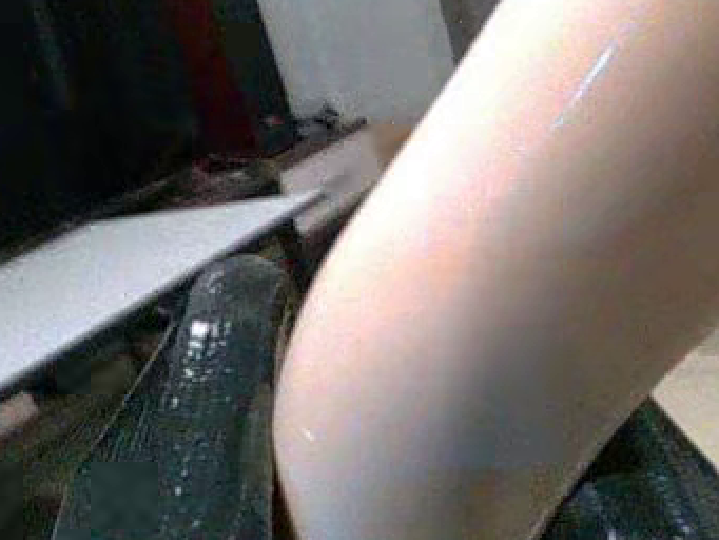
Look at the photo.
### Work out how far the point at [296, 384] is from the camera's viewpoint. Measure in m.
0.065 m

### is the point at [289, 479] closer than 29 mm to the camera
no

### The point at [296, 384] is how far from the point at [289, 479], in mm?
7 mm

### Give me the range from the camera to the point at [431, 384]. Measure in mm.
59 mm

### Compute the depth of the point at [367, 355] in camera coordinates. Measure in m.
0.061 m

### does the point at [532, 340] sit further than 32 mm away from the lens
yes

